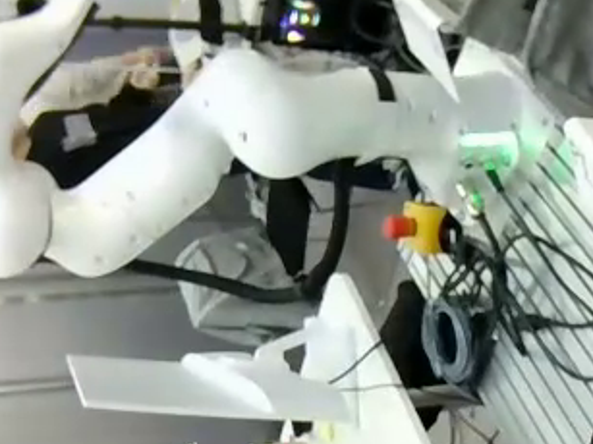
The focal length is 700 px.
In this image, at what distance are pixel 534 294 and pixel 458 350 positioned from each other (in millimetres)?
186

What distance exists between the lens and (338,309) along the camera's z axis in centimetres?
119.8

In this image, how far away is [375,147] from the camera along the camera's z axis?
85.8cm

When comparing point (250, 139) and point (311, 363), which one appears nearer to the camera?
point (250, 139)

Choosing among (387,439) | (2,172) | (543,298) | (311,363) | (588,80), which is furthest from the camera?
(311,363)

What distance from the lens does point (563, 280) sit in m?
0.816

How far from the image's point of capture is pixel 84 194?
2.641 feet

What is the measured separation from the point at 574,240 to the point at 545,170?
99 millimetres

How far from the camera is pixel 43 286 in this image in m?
3.381

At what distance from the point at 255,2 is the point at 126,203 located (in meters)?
1.120

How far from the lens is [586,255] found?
2.561 feet

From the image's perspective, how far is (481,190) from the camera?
90.1cm

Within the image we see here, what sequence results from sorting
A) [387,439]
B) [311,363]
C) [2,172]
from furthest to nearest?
[311,363], [387,439], [2,172]

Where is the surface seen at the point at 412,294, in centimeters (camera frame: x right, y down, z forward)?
(19.4, 12.1, 116.5)

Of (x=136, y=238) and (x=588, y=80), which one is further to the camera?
(x=136, y=238)

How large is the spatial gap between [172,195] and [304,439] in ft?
2.207

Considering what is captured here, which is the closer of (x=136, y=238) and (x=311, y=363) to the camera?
(x=136, y=238)

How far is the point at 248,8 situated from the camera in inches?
70.76

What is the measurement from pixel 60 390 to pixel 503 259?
2.523 m

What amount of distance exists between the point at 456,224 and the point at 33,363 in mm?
2562

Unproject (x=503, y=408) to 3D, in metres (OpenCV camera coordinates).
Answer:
(0.291, 0.262, 0.941)

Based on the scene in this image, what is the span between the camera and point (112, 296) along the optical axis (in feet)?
11.253

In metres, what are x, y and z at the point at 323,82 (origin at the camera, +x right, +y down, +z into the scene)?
(0.030, -0.166, 0.821)
